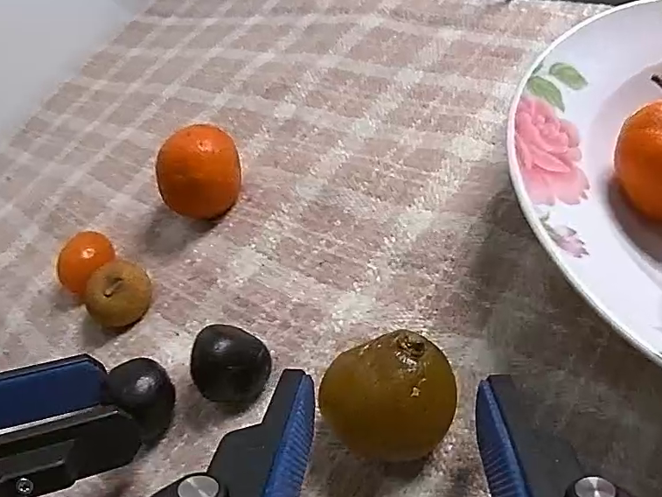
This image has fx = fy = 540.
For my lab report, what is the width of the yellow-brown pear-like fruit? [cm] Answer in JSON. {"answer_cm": 3.4}
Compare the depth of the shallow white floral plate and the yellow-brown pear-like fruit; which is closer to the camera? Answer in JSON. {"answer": "yellow-brown pear-like fruit"}
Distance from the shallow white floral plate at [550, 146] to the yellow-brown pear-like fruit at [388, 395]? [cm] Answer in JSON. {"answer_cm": 8.8}
